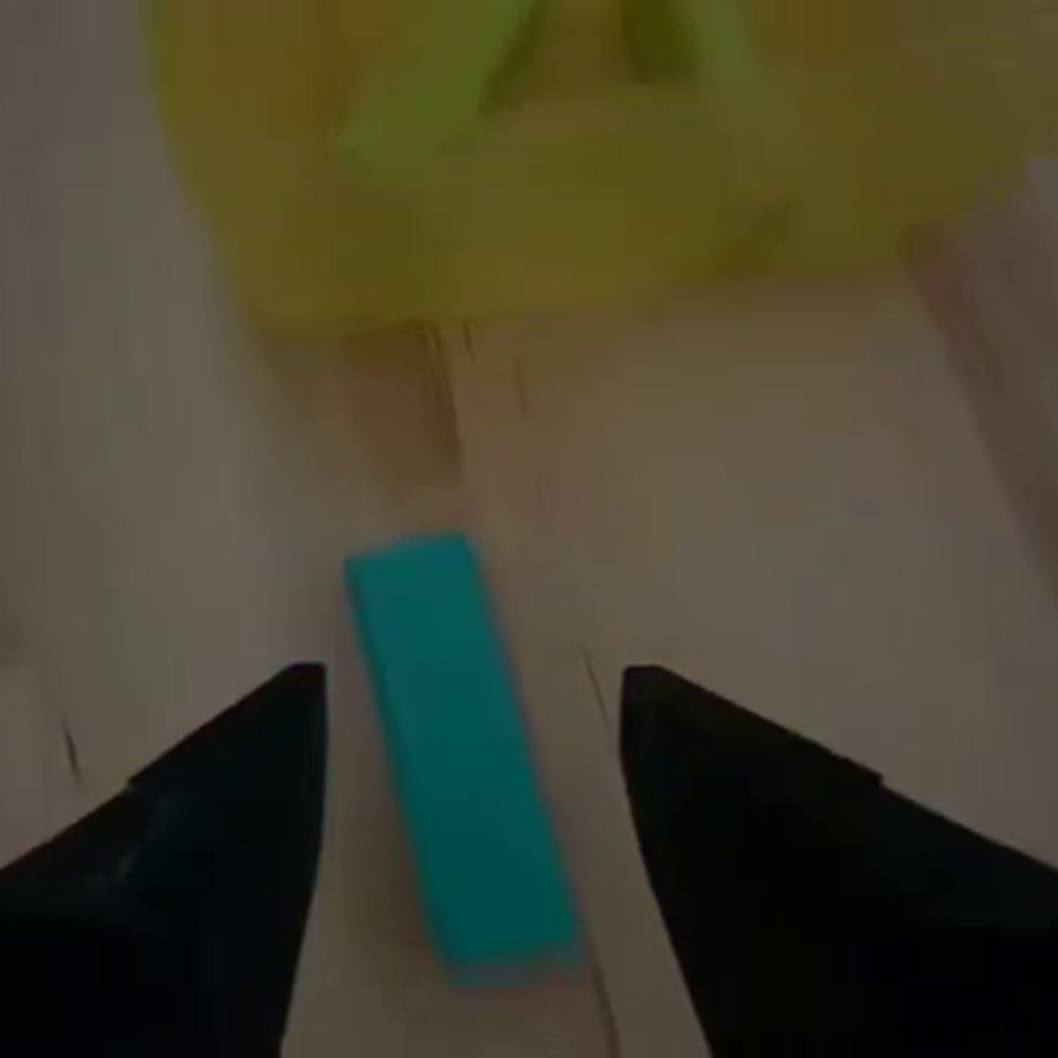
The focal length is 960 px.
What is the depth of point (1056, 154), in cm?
22.6
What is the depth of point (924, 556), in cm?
19.5
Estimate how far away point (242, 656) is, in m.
0.19
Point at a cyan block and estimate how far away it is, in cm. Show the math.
Position in the image: (442, 692)
Edge pixels: (391, 778), (528, 744)
Apparent size = √((528 − 391)² + (778 − 744)²) = 141 px
Real size ≈ 2.5 cm
Depth = focal length × real size / apparent size = 960 × 2.5 / 141 = 17.0 cm
